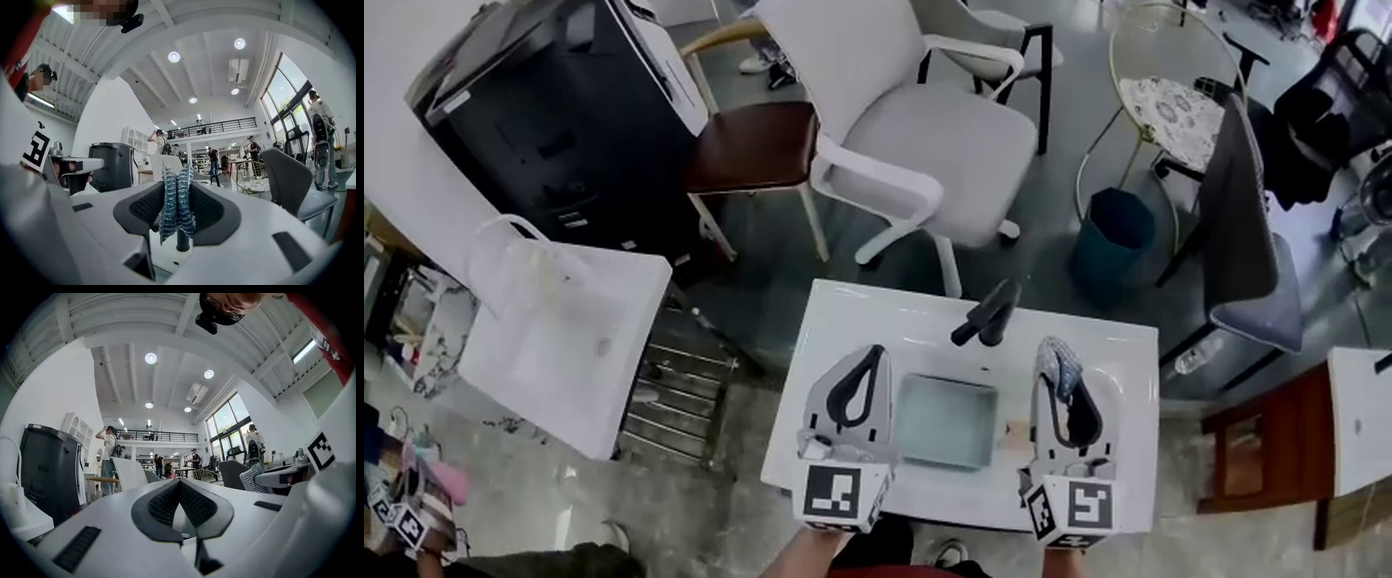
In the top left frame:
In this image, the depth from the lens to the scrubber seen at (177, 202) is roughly 8.2 centimeters.
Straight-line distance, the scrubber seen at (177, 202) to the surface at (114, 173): 115.7 centimeters.
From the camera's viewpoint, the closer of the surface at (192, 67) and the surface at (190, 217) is the surface at (190, 217).
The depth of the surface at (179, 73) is 408.7 centimeters.
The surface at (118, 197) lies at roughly 5.6 centimeters from the camera.
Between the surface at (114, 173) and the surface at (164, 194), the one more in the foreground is the surface at (164, 194).
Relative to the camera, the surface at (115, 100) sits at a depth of 207.5 centimeters.
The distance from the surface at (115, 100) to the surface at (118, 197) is 304.0 centimeters.
